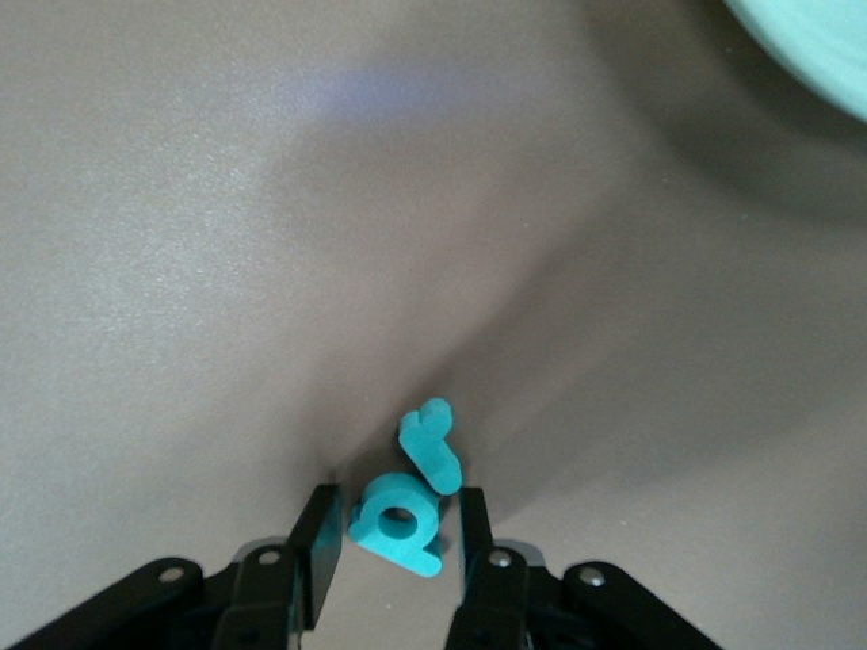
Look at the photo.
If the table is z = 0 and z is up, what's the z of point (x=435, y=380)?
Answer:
Approximately 0.0 centimetres
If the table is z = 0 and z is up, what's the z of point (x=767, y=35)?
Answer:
Approximately 2.8 centimetres
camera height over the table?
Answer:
Approximately 14.0 centimetres
